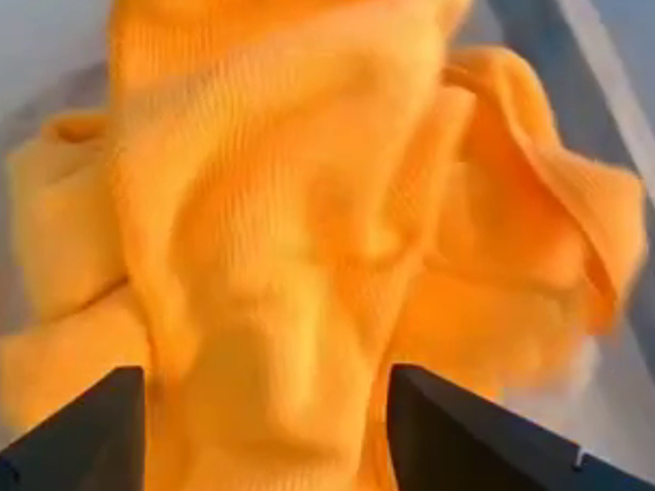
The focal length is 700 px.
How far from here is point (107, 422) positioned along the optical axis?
7.9 cm

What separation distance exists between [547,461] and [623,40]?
1.049 feet

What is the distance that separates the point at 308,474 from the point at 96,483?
0.115 m

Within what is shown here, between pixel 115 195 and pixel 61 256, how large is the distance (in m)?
0.029

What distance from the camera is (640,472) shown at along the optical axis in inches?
12.65

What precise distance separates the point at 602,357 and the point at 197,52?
23.3 centimetres

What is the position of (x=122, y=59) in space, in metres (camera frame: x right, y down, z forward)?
(-0.055, -0.050, 0.183)

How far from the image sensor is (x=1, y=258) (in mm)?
295

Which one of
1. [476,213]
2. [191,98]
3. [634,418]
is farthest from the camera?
[634,418]

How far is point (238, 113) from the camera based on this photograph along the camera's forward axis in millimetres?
175

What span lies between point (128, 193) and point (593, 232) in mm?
136

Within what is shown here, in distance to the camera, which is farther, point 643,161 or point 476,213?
point 643,161

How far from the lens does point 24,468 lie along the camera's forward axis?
0.066 meters

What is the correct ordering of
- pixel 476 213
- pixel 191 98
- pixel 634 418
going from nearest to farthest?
1. pixel 191 98
2. pixel 476 213
3. pixel 634 418

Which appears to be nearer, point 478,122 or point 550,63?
point 478,122

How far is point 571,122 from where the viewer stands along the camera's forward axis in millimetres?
342

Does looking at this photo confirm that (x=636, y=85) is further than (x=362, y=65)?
Yes

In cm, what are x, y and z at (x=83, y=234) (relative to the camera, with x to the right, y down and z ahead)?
(-6.7, -0.3, 18.5)

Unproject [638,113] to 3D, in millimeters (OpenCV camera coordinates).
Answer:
(138, -59, 349)

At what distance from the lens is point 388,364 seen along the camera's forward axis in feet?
0.656

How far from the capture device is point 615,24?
0.355m

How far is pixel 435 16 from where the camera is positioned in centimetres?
18.9

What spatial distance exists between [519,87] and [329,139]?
2.96 inches
